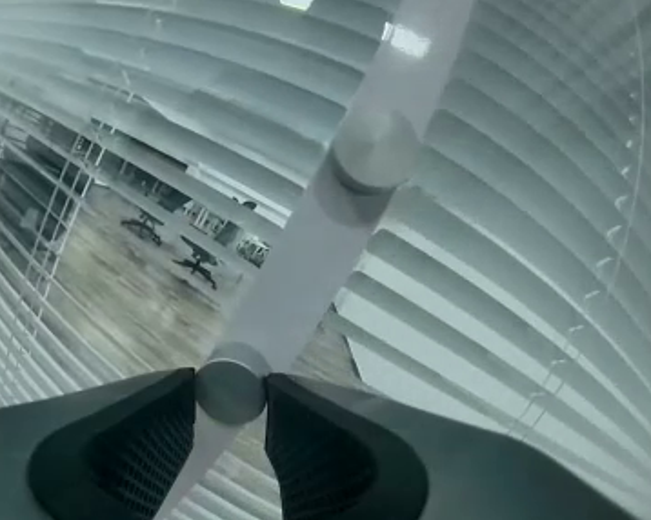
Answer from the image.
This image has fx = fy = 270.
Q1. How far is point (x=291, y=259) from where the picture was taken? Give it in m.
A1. Depth: 0.120 m.

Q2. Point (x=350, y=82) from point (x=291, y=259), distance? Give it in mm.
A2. About 97 mm, straight-line.

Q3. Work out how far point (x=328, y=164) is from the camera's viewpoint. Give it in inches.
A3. 4.5 in or so.

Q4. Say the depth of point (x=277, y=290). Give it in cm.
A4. Somewhere near 12.1 cm.

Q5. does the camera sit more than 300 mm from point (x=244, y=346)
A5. No

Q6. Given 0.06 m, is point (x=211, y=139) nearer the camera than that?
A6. No

